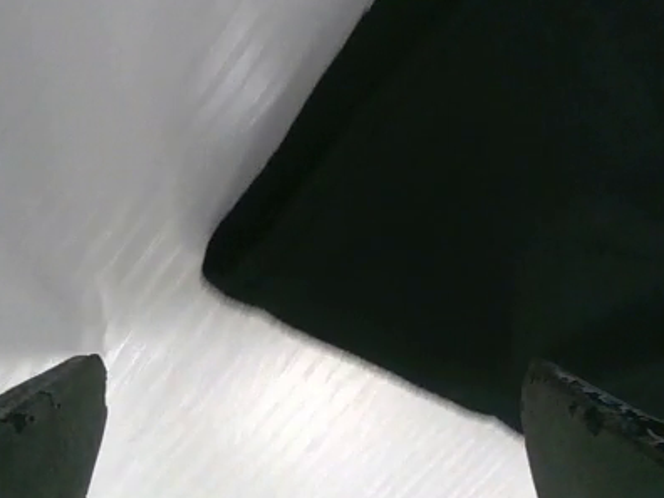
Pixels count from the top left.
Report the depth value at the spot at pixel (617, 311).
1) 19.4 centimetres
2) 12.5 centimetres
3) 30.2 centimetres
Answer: 1
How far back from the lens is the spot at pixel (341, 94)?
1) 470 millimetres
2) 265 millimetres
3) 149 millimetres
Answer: 3
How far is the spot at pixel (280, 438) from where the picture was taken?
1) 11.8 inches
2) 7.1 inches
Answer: 2
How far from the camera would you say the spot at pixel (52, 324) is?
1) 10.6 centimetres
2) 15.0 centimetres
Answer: 2
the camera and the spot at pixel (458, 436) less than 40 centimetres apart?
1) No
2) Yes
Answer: 2
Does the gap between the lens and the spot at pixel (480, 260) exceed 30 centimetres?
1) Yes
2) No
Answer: 2
